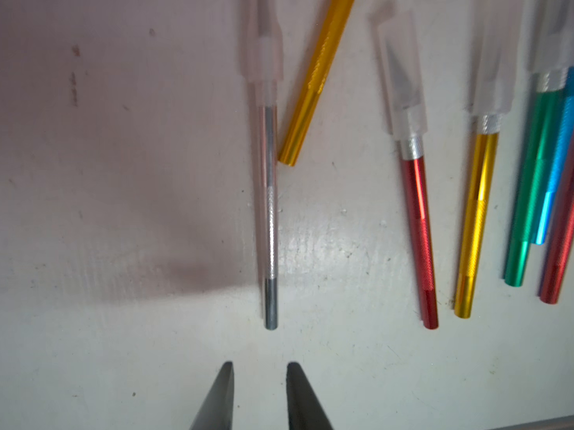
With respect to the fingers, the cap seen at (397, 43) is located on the right.
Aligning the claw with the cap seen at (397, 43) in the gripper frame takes 2.1 inches right and 4.0 inches up.
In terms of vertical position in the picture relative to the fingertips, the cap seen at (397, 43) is further up.
